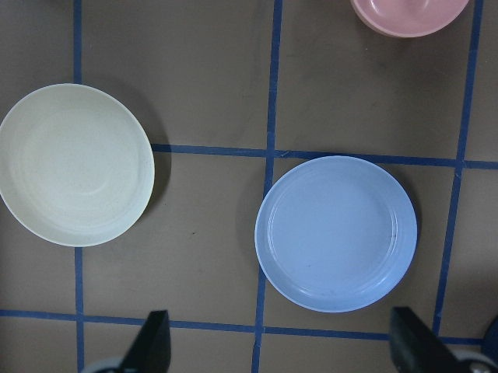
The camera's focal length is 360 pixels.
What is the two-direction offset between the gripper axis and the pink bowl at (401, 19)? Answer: 16.3 cm to the right, then 22.7 cm up
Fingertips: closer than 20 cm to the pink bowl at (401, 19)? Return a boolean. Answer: False
